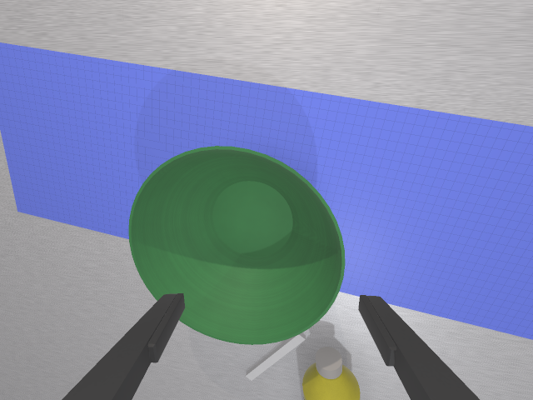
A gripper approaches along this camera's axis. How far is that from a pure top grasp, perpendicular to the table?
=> 21°
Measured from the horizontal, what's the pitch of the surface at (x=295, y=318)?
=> 72°
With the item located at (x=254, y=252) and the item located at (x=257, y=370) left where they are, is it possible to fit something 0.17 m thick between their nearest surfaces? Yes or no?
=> No
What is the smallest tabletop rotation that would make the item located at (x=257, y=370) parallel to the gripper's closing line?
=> 52°
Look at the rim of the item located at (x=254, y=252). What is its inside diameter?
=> 0.18 m
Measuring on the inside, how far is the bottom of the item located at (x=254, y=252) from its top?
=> 0.08 m
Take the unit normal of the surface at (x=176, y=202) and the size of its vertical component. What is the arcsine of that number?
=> 30°
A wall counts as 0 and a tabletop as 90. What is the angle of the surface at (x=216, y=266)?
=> 35°
